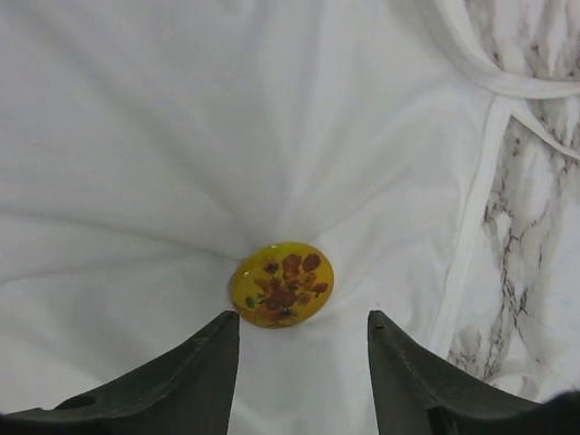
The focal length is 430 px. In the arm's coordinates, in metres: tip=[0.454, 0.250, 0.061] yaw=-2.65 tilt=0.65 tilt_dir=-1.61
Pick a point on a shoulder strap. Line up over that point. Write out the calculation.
Shoulder strap: pixel (535, 93)
Spot straight below the gripper: (275, 287)
Gap right in the image ≈ 0.132 m
Gap up in the image ≈ 0.078 m
Image right, in the arm's axes = (cos(yaw), sin(yaw)) = (cos(-2.65), sin(-2.65)) = (-0.882, -0.472)
Image up, in the arm's axes = (-sin(yaw), cos(yaw)) = (0.472, -0.882)
Move = gap right · image right + gap up · image up = 0.132 · (-0.882, -0.472) + 0.078 · (0.472, -0.882) = (-0.080, -0.131) m
Goal = tip + move = (0.454, 0.250) + (-0.080, -0.131) = (0.374, 0.119) m
Length of the move = √((-0.080)² + (-0.131)²) = 0.153 m
Lined up already (within 0.02 m)? 0.153 ≥ 0.02, so no
